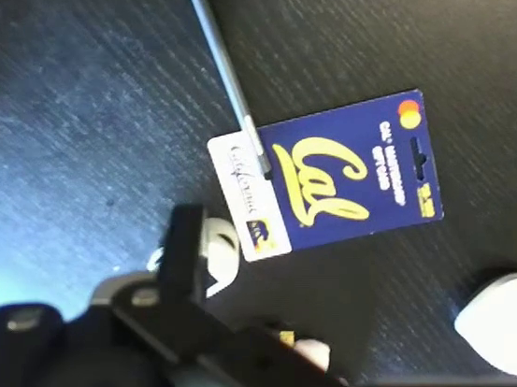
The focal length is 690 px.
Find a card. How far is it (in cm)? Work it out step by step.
Pixel: (353, 186)
Edge pixels: (227, 200), (432, 153)
Apparent size = sqrt((432 - 227)^2 + (200 - 153)^2) = 210 px
Actual size: about 13.4 cm
Distance from the camera = focal length * actual size / apparent size = 690 * 13.4 / 210 = 44.0 cm
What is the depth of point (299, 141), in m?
0.428
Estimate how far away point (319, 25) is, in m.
0.396
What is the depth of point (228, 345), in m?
0.095
